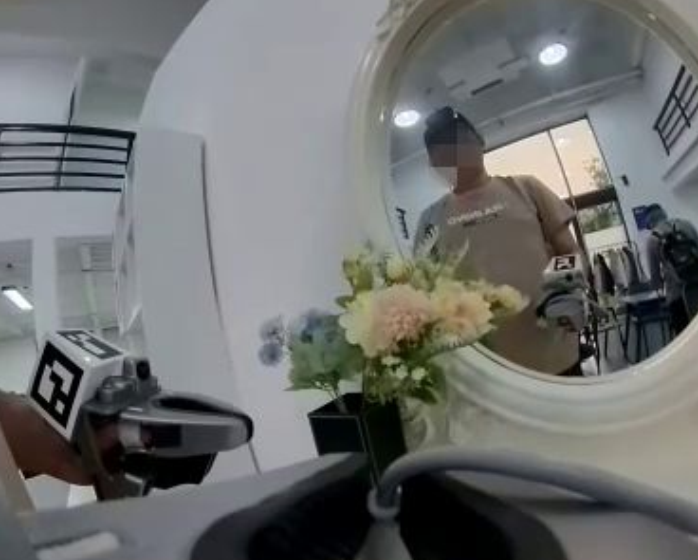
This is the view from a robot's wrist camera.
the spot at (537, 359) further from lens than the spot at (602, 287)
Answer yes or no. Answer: yes
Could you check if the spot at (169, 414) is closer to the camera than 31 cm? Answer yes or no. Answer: yes
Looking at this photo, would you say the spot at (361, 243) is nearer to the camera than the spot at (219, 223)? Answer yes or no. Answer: yes
